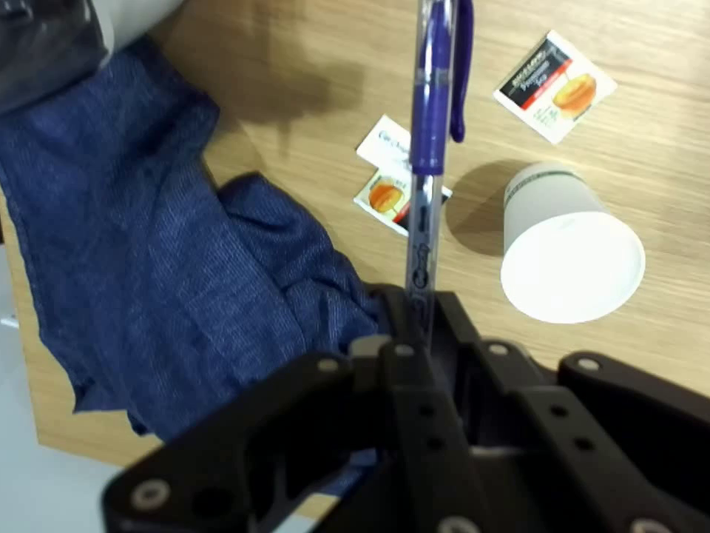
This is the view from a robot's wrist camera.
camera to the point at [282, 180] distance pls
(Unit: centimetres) Maybe 47.1 centimetres.
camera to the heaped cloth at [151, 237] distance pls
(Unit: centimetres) Maybe 47.9 centimetres.
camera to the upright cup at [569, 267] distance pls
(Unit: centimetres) Maybe 36.9 centimetres.
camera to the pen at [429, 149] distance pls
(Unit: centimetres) Maybe 14.5 centimetres.
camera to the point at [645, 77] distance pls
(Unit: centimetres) Maybe 39.4 centimetres.
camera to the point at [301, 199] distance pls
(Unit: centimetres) Maybe 48.0 centimetres.
